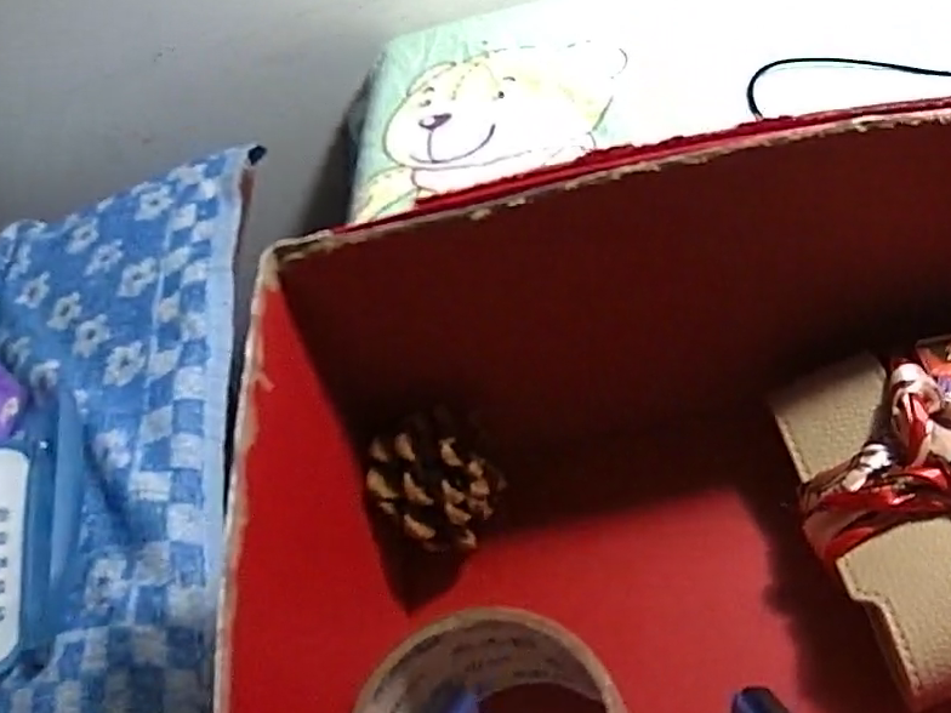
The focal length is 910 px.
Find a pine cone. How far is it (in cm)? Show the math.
Pixel: (433, 475)
Edge pixels: (387, 525), (477, 446)
Span in the image = √((477 − 387)² + (525 − 446)²) = 120 px
Actual span ≈ 4.3 cm
Distance from the camera = focal length × actual span / span in the image = 910 × 4.3 / 120 = 32.6 cm
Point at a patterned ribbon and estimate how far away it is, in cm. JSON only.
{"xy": [910, 457], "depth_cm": 28.6}
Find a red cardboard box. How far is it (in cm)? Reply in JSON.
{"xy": [255, 530], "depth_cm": 22.2}
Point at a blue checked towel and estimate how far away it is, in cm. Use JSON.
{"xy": [134, 360], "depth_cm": 47.6}
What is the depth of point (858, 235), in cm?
29.3
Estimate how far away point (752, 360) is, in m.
0.338
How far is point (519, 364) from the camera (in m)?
0.323
